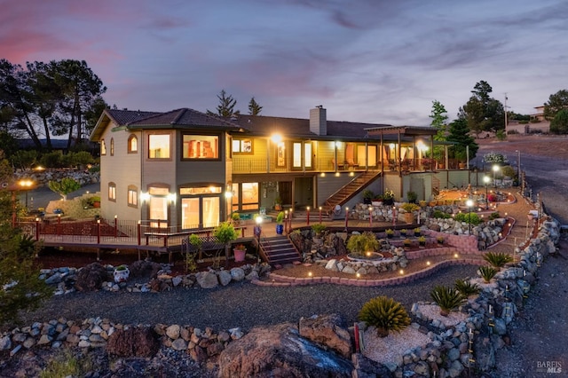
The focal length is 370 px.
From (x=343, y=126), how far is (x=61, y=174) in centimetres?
3266

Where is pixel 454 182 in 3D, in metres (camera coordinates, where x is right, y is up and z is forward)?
(17.05, 0.66, 37.03)

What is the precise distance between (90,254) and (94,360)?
8440 millimetres

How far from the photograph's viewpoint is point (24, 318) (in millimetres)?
12797

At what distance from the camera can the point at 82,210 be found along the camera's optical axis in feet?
84.8

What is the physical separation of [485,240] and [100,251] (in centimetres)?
2023

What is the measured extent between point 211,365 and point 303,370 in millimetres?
3037

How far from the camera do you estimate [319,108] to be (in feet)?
92.1

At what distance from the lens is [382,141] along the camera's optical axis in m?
27.6

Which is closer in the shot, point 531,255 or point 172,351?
point 172,351

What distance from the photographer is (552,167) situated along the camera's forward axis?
4731 cm

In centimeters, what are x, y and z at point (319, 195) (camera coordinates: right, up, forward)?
(258, -49, 2731)

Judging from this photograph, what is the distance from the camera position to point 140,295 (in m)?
14.6

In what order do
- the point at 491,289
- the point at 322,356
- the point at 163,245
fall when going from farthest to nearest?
the point at 163,245 > the point at 491,289 > the point at 322,356

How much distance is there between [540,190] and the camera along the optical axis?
117 feet

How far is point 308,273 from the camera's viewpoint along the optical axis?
1669 cm

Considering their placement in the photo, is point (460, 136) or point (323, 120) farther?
point (460, 136)

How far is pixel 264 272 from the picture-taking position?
16.8m

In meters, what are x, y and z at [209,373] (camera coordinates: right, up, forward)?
(-2.11, -5.25, 10.58)

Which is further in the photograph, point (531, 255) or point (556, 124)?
point (556, 124)

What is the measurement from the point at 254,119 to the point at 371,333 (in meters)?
20.0

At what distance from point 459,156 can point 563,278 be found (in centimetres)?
2710

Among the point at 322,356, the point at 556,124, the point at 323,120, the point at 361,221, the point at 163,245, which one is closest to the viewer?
the point at 322,356
